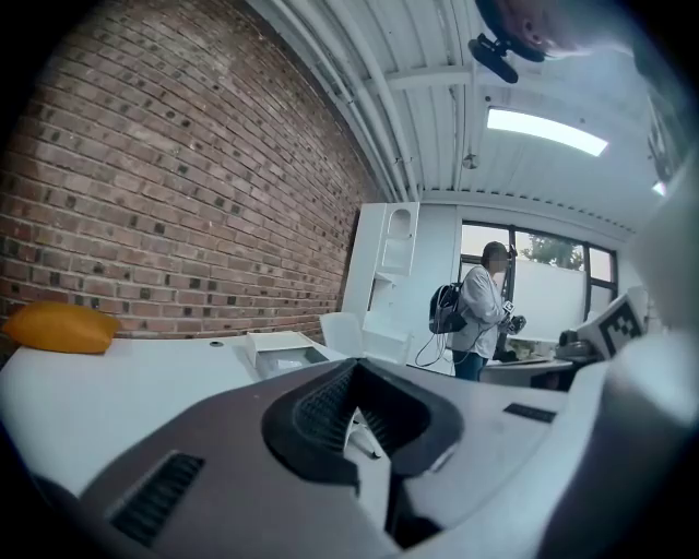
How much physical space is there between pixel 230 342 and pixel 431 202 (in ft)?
9.916

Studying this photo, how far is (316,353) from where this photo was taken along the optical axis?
630mm

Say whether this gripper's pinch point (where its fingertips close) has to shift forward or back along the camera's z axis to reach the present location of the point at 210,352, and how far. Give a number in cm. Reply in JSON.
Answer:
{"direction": "forward", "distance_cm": 36.9}

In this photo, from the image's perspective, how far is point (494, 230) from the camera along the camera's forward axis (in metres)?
2.212

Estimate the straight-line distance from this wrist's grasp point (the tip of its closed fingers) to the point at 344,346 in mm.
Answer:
1029

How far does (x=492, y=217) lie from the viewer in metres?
2.124

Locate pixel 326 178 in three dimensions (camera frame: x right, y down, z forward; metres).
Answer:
(-0.194, -0.758, 1.122)

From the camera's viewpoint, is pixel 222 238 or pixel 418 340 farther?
pixel 418 340

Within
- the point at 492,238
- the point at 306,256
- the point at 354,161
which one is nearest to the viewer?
the point at 306,256

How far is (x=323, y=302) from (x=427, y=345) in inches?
70.99

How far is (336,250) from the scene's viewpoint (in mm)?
1403

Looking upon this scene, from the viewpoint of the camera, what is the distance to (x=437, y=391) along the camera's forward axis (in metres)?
0.062

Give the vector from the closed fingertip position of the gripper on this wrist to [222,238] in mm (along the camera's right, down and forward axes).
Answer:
(-570, -229, 489)

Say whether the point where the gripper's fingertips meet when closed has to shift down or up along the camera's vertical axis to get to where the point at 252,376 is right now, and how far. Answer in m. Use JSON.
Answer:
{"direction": "down", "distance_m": 0.262}

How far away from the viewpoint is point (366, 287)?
140.0 centimetres

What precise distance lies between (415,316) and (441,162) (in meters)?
2.198

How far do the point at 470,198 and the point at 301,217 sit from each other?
103.82 inches

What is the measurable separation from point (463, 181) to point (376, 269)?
2.112 meters

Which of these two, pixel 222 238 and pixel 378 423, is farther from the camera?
pixel 222 238

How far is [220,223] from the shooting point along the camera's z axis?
577 millimetres

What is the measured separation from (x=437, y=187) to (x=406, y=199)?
2.307 ft

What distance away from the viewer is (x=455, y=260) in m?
2.238

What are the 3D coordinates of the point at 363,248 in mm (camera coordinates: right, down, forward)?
(103, -278, 1473)

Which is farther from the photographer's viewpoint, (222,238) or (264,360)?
(222,238)

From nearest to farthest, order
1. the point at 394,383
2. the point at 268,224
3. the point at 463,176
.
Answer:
1. the point at 394,383
2. the point at 268,224
3. the point at 463,176

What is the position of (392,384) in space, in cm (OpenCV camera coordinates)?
(2.1, 5.5, 7.5)

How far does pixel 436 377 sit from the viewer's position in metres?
0.076
